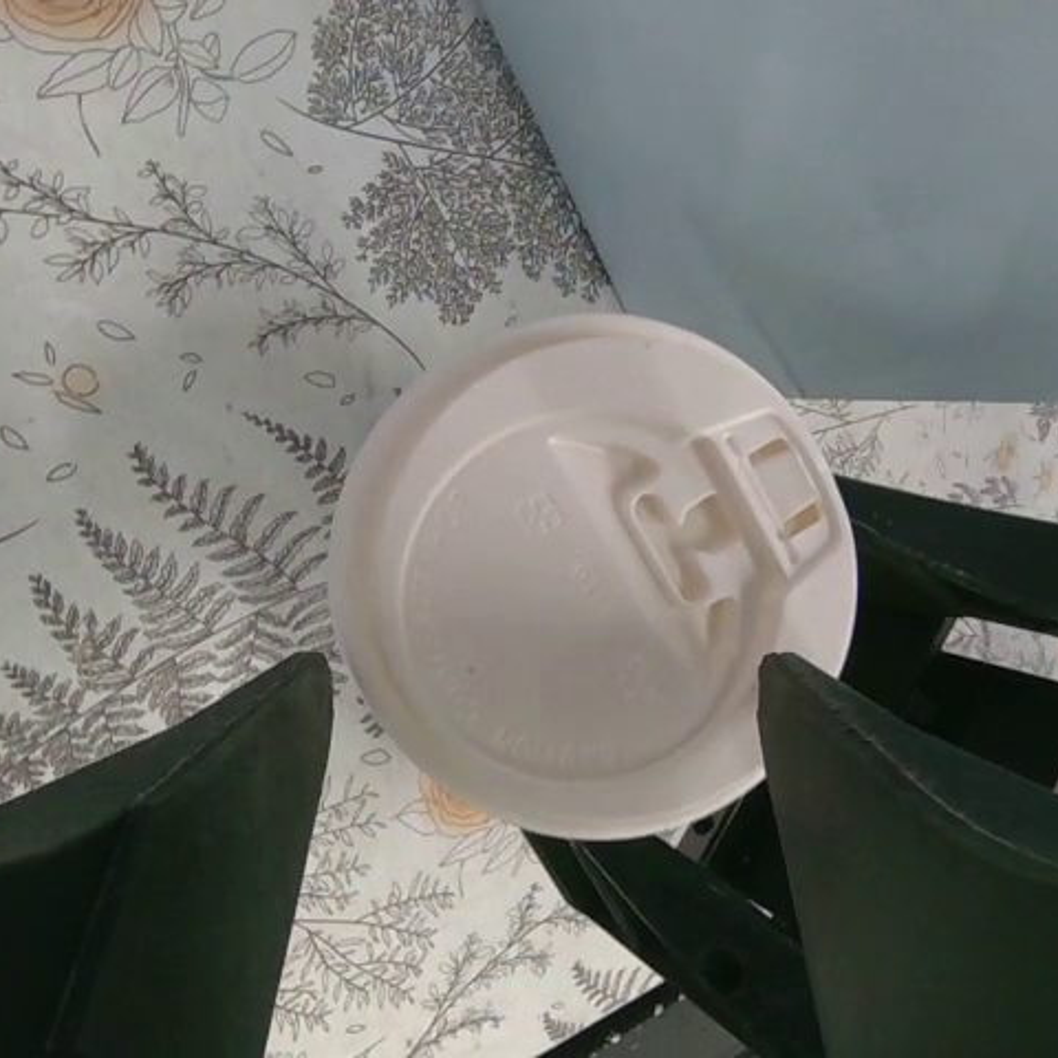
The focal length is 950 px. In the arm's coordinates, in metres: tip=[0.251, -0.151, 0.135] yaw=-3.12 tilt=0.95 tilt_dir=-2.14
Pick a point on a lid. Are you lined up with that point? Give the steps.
Lid: at (594, 549)
Going straight down, the gripper lands at: (548, 658)
Error right in the picture ≈ 0.007 m
Error up in the picture ≈ 0.017 m
Picture right, in the arm's axes = (cos(yaw), sin(yaw)) = (cos(-3.12), sin(-3.12)) = (-1.000, -0.022)
Picture up, in the arm's axes = (-sin(yaw), cos(yaw)) = (0.022, -1.000)
Move = error right × picture right + error up × picture up = 0.007 × (-1.000, -0.022) + 0.017 × (0.022, -1.000) = (-0.007, -0.017) m
New position = tip + move = (0.251, -0.151) + (-0.007, -0.017) = (0.244, -0.168) m
Distance to move = √((-0.007)² + (-0.017)²) = 0.018 m
Lined up (within 0.02 m)? 0.018 < 0.02, so yes
